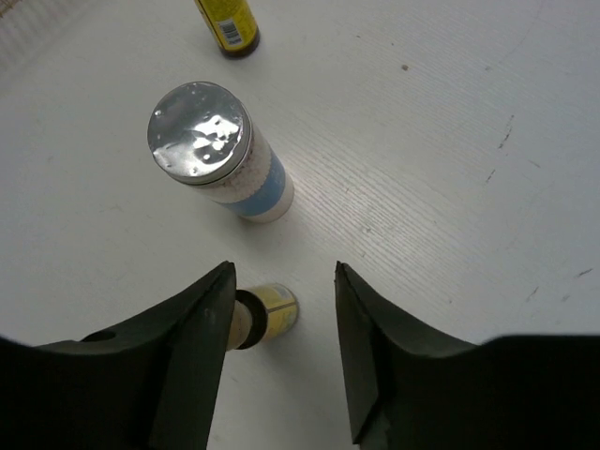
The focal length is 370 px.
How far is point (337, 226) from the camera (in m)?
0.333
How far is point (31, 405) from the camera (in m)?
0.041
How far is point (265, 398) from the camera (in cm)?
32.2
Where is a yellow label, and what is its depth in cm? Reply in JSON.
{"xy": [230, 19], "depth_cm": 32.0}
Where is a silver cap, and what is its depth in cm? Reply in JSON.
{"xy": [199, 127], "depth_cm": 20.1}
